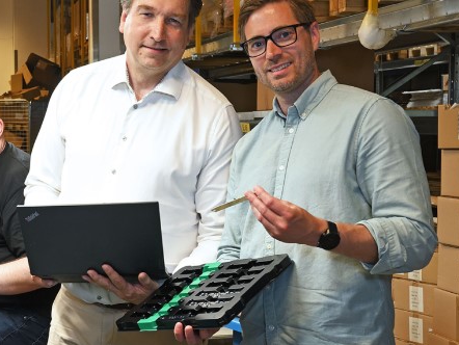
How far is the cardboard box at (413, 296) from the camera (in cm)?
366.0
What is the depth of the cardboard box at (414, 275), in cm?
356.4
